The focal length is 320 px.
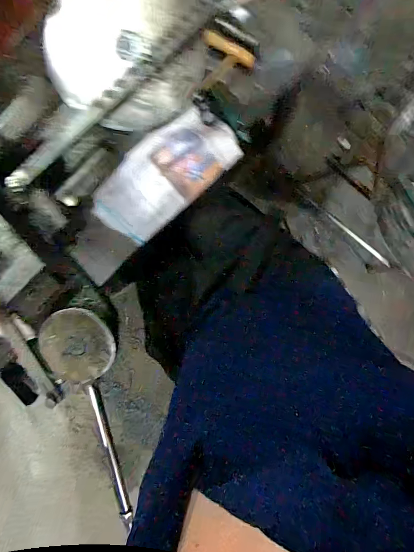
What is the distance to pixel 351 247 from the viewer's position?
0.618m

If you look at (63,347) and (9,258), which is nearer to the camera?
(9,258)

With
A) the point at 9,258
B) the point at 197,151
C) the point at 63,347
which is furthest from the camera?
the point at 197,151

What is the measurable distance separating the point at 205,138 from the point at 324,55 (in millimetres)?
247

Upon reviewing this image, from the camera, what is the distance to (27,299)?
0.418 meters

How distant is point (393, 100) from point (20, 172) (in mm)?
589

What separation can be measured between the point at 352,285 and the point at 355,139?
266 mm

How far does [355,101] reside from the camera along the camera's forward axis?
1.829 ft

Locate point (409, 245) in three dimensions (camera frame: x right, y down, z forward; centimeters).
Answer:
(36.2, -5.4, 57.9)

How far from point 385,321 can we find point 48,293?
1.896 feet

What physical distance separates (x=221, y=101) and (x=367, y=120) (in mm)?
259

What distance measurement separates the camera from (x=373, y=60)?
53.2cm

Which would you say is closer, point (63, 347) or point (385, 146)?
point (63, 347)

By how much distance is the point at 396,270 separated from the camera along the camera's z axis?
1.947ft

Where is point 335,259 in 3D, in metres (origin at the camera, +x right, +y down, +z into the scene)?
(0.248, -0.033, 0.630)

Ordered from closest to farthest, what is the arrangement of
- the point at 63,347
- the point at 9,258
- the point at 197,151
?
1. the point at 9,258
2. the point at 63,347
3. the point at 197,151

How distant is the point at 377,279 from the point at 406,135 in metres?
0.253

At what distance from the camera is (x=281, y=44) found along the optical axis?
0.516 metres

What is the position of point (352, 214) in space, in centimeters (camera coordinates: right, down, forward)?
(27.2, -11.4, 60.6)

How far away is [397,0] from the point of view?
490mm

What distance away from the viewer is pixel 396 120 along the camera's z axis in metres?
0.550

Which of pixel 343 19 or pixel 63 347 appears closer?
pixel 63 347

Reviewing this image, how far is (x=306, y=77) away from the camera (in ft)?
1.788
